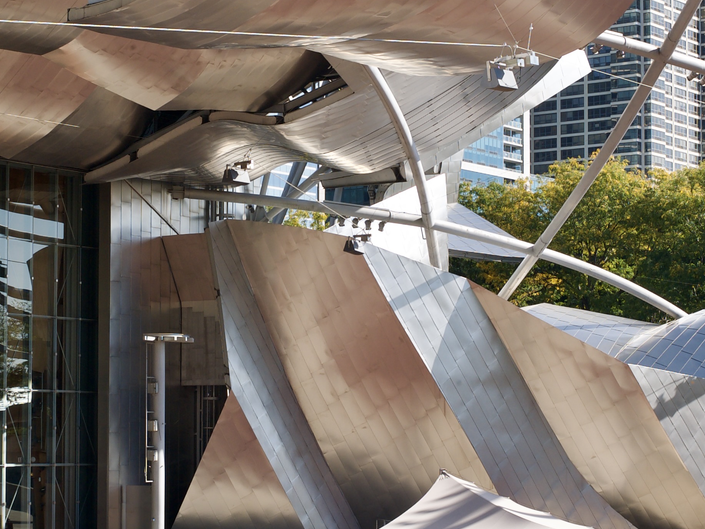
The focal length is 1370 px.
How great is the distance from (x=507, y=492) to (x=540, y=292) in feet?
100

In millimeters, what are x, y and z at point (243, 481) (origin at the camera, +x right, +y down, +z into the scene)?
(-3069, 6121, 38389)

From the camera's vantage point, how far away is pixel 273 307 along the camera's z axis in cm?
3906

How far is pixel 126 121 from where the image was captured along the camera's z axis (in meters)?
38.1

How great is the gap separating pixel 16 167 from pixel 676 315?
24512 mm

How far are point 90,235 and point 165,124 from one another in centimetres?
492

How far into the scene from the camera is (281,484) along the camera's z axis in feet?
125

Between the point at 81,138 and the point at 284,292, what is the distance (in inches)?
280

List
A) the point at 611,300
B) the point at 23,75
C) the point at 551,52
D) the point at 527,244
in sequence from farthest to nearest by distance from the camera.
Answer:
the point at 611,300 > the point at 527,244 > the point at 23,75 > the point at 551,52

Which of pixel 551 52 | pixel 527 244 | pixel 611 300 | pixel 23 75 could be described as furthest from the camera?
pixel 611 300

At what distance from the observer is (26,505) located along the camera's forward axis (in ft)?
129

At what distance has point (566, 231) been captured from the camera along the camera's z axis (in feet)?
215

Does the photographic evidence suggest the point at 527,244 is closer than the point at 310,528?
No

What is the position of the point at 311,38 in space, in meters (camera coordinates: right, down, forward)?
(-0.81, -4.35, 26.85)

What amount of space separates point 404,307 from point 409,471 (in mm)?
4718

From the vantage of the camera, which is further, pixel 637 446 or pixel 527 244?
pixel 527 244

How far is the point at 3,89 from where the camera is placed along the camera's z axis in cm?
3406

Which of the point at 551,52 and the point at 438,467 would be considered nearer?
the point at 551,52

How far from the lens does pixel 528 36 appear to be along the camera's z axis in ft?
86.0

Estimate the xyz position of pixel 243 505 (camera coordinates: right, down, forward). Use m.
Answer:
(-3.09, 6.82, 38.50)

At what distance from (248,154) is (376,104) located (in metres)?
5.31

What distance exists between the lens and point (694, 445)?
38.6 metres

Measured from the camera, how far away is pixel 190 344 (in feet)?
136
